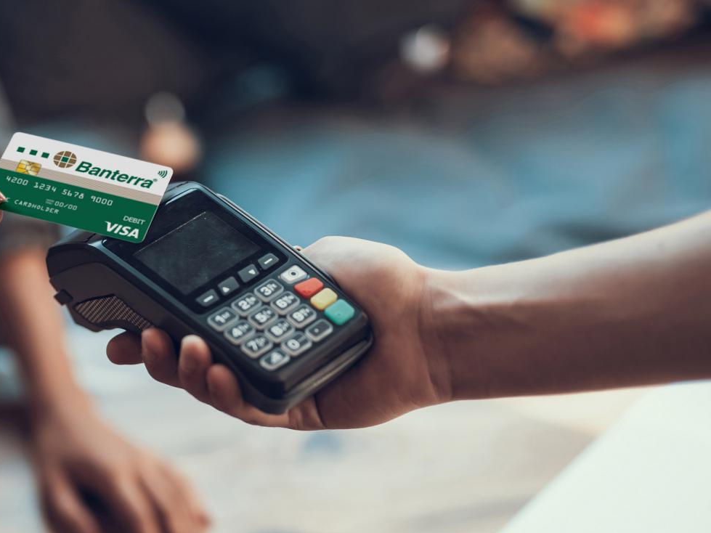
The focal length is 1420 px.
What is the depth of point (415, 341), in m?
0.778
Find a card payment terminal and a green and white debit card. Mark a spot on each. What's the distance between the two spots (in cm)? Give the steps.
Card payment terminal: pixel (217, 295), depth ≈ 73.6 cm
Green and white debit card: pixel (80, 186), depth ≈ 69.1 cm
Offset across the image ≈ 8.5 cm
Depth offset = 73.6 − 69.1 = 4.5 cm
Straight-line distance = √(offset across the image² + depth offset²) = √(8.5² + 4.5²) = 9.6 cm
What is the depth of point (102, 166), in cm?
69.8
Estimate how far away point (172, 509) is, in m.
0.869
